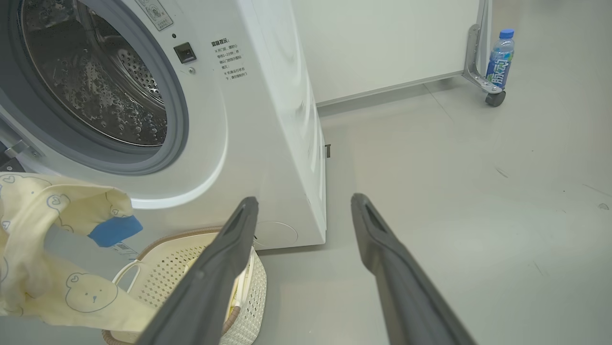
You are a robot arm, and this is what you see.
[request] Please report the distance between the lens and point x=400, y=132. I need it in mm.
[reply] 852 mm
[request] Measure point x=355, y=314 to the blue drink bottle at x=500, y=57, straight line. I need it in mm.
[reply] 977 mm
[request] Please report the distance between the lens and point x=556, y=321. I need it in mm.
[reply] 371 mm
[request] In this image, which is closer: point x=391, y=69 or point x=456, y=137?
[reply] point x=456, y=137
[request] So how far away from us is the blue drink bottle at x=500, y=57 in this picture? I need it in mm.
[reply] 792 mm
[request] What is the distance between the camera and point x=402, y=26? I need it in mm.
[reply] 806 mm
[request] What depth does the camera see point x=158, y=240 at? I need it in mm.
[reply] 545 mm
